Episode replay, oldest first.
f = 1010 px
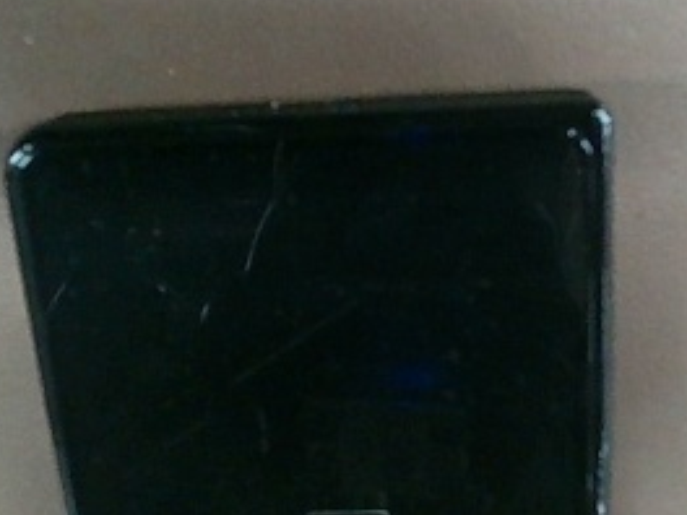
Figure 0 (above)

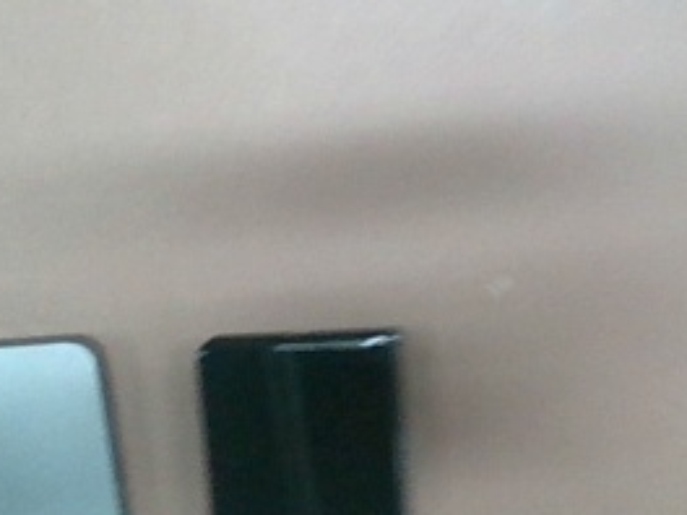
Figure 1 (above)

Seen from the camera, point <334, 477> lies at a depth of 36 centimeters.
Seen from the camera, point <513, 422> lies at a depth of 36 centimeters.
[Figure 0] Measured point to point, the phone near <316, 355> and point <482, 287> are 2 centimeters apart.
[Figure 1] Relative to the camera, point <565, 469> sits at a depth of 36 centimeters.
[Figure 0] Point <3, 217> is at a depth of 13 centimeters.
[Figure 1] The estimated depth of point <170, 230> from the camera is 35 centimeters.
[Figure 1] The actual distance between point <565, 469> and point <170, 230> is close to 16 centimeters.
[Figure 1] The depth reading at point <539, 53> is 33 centimeters.
